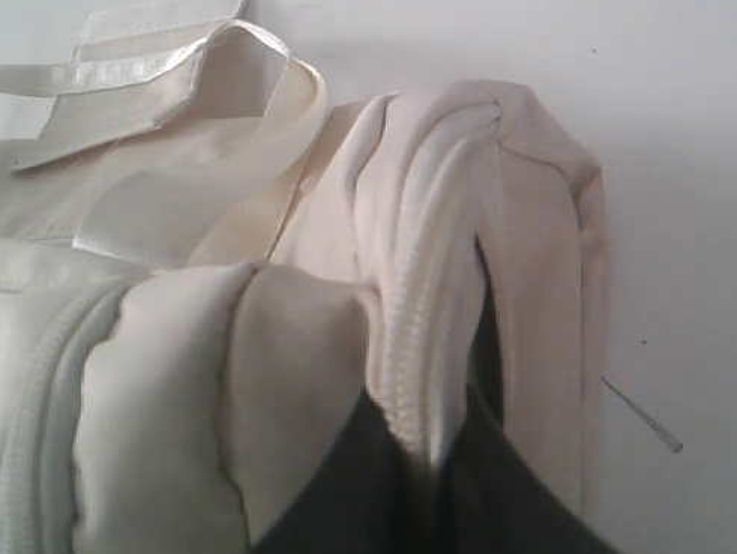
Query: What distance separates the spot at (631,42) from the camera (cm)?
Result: 32.9
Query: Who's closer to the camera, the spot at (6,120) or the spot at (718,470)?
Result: spot at (718,470)
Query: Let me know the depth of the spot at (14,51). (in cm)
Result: 48.4
